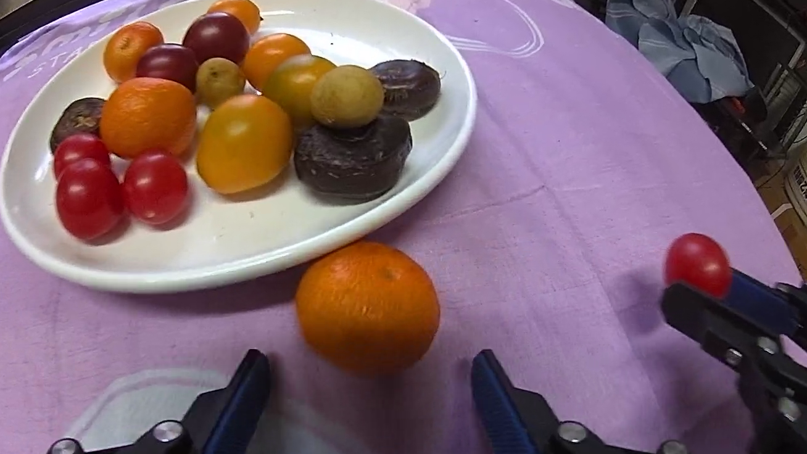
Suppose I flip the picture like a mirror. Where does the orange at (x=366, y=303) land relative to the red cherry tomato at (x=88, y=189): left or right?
left
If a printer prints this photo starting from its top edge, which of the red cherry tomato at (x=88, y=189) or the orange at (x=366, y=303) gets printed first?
the red cherry tomato
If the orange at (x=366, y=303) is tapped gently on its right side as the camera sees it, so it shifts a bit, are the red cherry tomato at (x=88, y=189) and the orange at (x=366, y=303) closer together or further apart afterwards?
closer together
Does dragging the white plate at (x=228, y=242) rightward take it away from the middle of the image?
no
